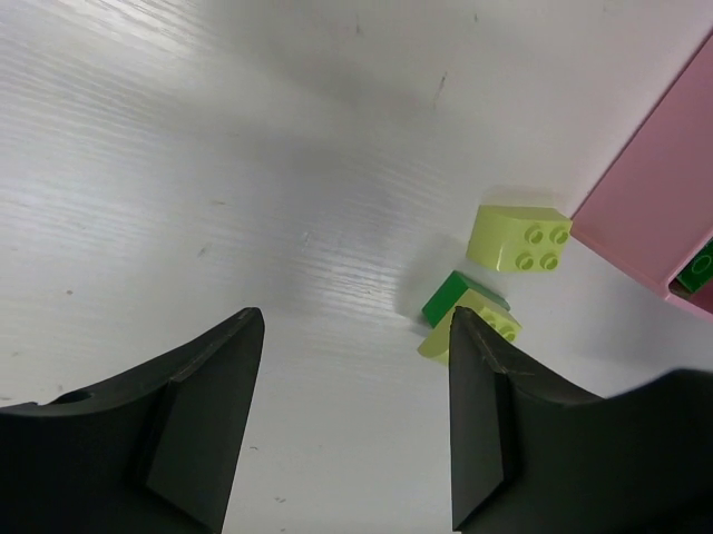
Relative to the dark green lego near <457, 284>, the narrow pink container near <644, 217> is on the right in the image.
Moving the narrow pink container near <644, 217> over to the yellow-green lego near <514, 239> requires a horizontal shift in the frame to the left.
